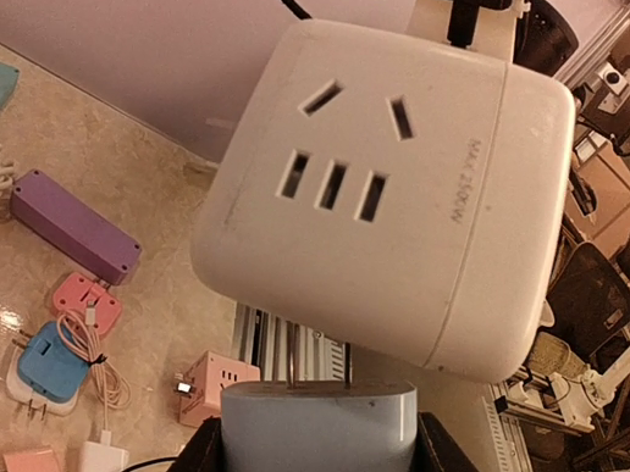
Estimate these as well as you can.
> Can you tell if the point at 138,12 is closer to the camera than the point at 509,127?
Nope
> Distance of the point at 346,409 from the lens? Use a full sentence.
The point at 346,409 appears at a camera distance of 0.080 meters.
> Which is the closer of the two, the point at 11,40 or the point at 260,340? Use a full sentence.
In the comparison between the point at 11,40 and the point at 260,340, the closer to the camera is the point at 260,340.
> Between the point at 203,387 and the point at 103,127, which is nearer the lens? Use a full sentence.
Comparing the point at 103,127 and the point at 203,387, the smaller distance from the camera belongs to the point at 203,387.
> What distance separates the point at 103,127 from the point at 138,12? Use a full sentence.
The distance of the point at 103,127 from the point at 138,12 is about 0.209 meters.
